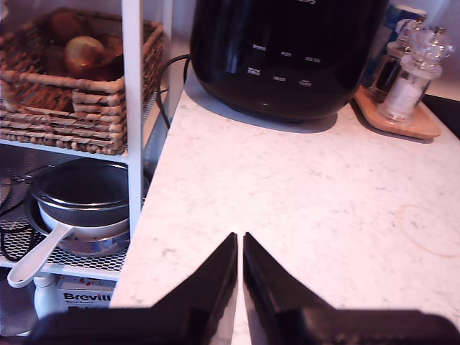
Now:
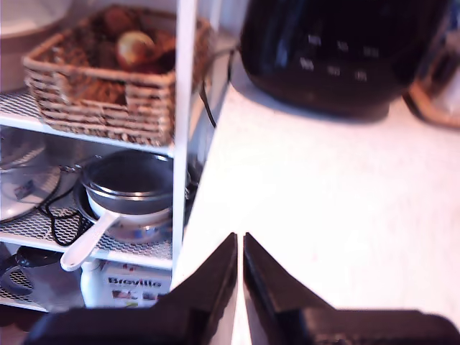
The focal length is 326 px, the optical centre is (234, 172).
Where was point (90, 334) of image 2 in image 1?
on the gripper
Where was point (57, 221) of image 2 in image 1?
[7, 234]
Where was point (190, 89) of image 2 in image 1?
[141, 95]
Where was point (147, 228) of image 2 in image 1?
[104, 240]
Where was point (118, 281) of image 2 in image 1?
[74, 297]
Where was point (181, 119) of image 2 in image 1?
[133, 126]
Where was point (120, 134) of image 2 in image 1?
[69, 143]
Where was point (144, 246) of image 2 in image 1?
[101, 259]
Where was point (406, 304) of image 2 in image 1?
[347, 303]
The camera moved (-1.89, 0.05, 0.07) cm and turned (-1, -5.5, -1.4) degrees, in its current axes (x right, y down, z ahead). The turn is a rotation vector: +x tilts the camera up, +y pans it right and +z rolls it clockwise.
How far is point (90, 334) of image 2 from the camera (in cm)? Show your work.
In image 1: it moves with the camera, so can't triangulate
Depth by eye ≈ 5.3 cm
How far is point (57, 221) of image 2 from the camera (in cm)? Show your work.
In image 1: (7, 234)
Lens distortion: small
Corrected for the turn = (7, 234) rotated by (1, 5.5, 1.4) degrees = (50, 220)
Shift in x = 50 - 57 = -7 px, too small to triangulate
Depth by eye ≈ 72.9 cm
